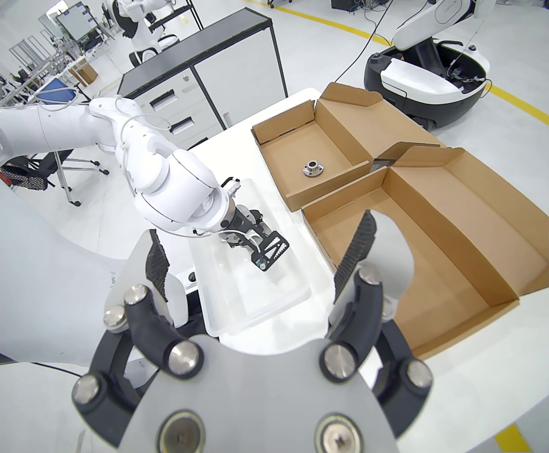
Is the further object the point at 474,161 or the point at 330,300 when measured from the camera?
the point at 474,161

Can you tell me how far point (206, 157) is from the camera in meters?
0.758

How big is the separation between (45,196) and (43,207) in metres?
0.236

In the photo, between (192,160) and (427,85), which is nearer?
(192,160)

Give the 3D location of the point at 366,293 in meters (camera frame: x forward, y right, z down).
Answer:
(0.071, 0.035, 0.027)

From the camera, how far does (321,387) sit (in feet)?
0.170

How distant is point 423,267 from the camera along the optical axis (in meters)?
0.384

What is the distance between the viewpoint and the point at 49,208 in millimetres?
2452

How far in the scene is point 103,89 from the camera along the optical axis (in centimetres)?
333.4

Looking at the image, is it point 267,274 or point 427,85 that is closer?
point 267,274

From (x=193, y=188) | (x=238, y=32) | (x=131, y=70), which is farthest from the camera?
(x=131, y=70)

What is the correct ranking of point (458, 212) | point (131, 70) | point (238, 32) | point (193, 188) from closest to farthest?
point (193, 188), point (458, 212), point (238, 32), point (131, 70)

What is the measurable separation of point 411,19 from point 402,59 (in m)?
0.302

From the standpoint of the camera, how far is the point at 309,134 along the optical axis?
0.660 m

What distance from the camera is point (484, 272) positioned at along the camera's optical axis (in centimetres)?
31.5

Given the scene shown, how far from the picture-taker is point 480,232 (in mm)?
351

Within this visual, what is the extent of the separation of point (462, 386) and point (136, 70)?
1.612m

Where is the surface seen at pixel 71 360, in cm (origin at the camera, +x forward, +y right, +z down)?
(34.4, -35.1, 25.7)

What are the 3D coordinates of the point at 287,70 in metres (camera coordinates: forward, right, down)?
(2.348, 0.243, -1.727)

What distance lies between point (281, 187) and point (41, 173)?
2418mm

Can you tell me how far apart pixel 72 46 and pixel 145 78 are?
16.028 ft

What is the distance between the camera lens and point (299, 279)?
446mm

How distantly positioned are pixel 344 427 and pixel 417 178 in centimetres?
51.7
